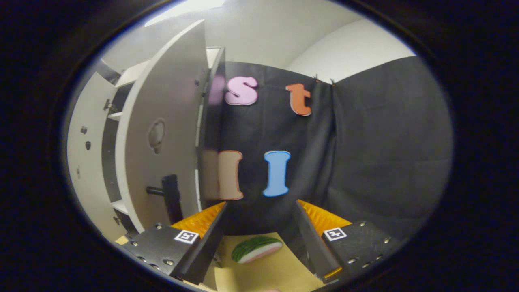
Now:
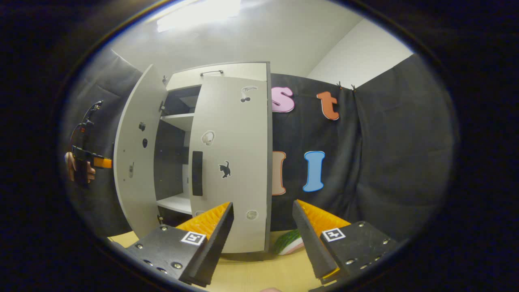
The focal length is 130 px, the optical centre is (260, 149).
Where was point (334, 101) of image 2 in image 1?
[307, 95]
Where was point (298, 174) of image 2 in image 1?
[256, 176]
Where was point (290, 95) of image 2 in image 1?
[254, 86]
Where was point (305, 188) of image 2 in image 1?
[265, 192]
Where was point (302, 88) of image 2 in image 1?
[270, 78]
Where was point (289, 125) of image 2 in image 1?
[249, 120]
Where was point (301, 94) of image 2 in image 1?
[267, 85]
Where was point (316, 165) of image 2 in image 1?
[279, 167]
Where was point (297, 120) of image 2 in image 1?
[259, 115]
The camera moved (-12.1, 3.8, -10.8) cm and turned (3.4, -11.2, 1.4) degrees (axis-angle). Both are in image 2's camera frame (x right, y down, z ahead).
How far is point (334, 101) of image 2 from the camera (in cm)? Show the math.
Match in image 1: (307, 95)
Lens distortion: too large to triangulate
Depth ≈ 86.1 cm
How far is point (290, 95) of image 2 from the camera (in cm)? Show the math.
Match in image 1: (254, 86)
Lens distortion: too large to triangulate
Depth ≈ 83.4 cm
